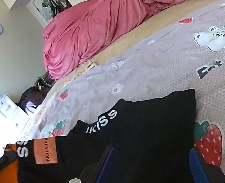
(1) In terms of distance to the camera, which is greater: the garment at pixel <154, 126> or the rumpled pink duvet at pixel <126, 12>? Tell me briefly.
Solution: The rumpled pink duvet lies farther out.
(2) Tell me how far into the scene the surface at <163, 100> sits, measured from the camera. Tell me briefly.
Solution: Around 259 millimeters.
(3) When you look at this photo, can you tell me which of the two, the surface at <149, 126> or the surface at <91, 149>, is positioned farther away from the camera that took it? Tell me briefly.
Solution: It would be the surface at <91, 149>.
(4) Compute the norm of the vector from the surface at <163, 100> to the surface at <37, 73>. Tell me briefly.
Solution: They're about 2716 millimeters apart.
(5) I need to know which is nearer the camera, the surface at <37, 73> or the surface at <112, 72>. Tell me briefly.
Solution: It looks like the surface at <112, 72> is nearer.
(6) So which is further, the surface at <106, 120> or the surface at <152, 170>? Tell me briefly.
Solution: the surface at <106, 120>
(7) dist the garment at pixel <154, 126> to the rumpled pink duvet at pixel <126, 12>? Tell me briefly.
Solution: Roughly 994 millimeters.
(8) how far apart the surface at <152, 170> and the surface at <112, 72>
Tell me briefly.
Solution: approx 410 millimeters
